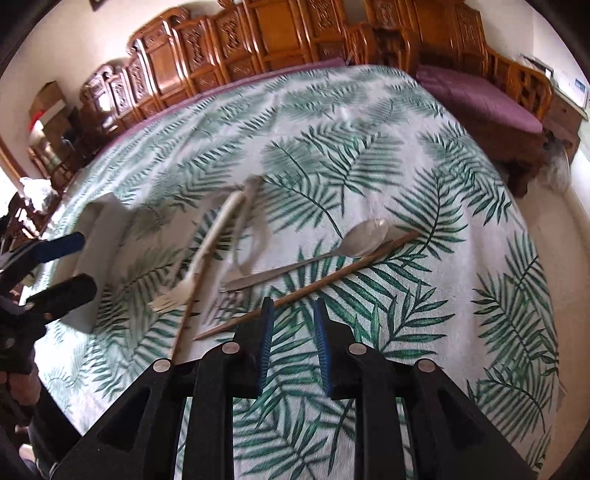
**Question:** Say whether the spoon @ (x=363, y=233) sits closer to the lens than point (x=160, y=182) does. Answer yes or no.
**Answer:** Yes.

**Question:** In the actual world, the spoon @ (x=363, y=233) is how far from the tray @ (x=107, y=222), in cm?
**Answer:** About 32.4 cm.

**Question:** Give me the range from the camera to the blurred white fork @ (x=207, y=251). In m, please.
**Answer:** I'd say 0.209 m.

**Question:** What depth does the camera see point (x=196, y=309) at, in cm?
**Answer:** About 18.3 cm.

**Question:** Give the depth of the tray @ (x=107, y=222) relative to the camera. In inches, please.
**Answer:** About 9.4 in.

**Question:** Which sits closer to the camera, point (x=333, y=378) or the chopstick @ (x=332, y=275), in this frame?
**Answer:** Should be point (x=333, y=378).

